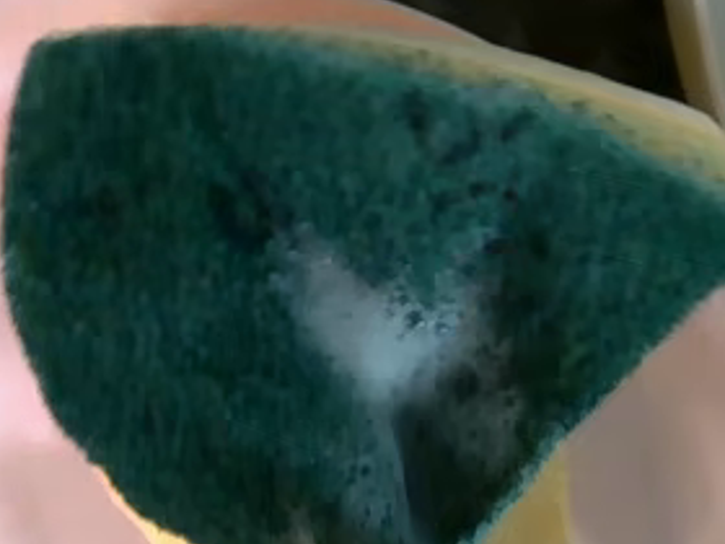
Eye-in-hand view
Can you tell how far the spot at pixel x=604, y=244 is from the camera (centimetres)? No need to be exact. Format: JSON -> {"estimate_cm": 8}
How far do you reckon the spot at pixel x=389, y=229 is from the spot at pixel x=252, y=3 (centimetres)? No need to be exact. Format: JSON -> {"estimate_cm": 5}
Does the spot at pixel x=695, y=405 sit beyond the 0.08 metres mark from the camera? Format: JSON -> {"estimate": true}
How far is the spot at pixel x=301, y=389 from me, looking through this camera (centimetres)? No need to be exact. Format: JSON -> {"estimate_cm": 9}
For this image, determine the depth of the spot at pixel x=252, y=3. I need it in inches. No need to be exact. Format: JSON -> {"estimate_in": 5}
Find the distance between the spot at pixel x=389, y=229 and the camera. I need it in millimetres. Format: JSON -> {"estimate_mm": 83}
